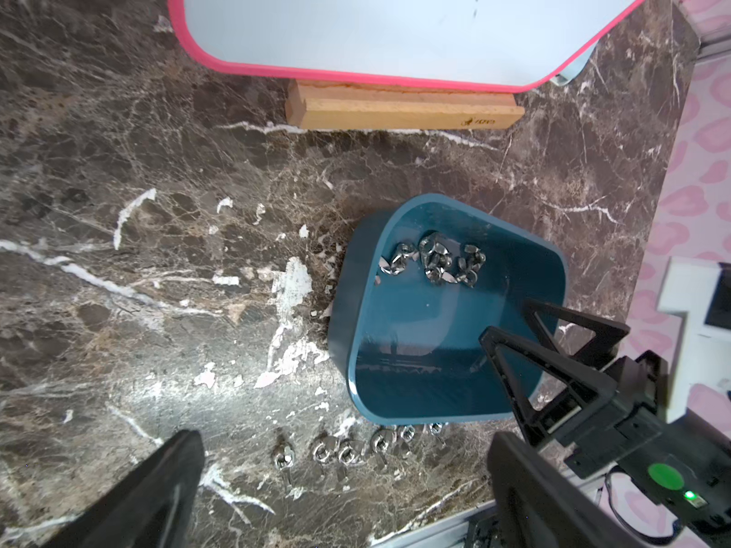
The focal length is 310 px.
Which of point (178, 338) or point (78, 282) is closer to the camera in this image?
point (78, 282)

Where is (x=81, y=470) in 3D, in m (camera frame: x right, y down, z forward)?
(-0.187, 0.121, 0.188)

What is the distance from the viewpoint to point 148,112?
0.18m

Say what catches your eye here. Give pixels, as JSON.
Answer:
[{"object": "box", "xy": [343, 302]}]

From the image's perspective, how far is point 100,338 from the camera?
7.17 inches

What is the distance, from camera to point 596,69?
0.40m

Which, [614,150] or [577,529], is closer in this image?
[577,529]

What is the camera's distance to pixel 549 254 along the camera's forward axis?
31.6 cm

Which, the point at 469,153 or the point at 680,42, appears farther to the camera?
the point at 680,42

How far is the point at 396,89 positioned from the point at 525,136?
22.1 centimetres

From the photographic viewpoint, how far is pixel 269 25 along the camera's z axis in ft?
0.45

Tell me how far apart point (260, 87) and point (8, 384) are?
229mm

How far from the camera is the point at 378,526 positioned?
0.34 metres

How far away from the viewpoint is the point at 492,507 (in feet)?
1.49

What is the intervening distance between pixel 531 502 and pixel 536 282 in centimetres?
30.3

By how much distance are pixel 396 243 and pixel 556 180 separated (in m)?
0.25

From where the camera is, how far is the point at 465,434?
1.300 ft

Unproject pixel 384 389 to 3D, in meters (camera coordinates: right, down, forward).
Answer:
(0.014, 0.093, 0.265)
